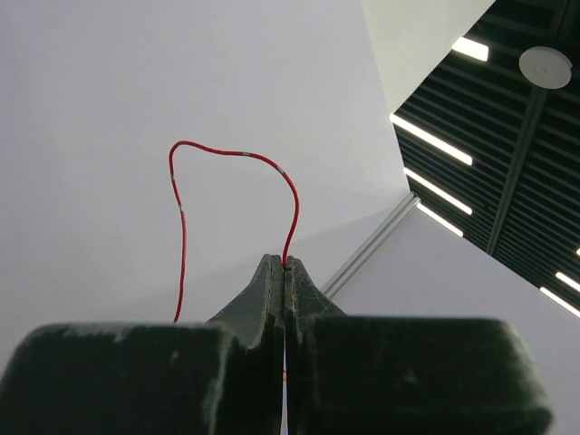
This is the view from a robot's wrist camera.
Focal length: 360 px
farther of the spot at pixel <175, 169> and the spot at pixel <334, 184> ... The spot at pixel <334, 184>
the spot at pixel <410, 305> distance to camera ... 34.6 inches
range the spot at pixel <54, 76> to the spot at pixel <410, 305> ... 32.8 inches
